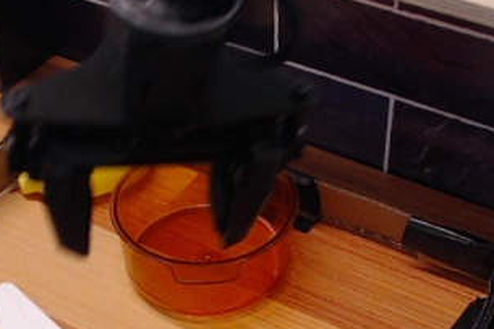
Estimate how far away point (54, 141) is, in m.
0.314
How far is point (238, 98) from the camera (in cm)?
31.8
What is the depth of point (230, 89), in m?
0.320
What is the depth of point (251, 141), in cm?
32.8
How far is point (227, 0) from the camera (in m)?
0.275
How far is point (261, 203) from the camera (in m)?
0.347
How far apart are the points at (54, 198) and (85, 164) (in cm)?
1.7
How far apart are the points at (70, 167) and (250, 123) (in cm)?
6.1
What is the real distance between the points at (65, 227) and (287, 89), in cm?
8.9
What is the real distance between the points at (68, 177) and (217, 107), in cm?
5.3
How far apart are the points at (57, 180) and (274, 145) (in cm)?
7.2
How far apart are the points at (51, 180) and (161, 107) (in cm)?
4.4
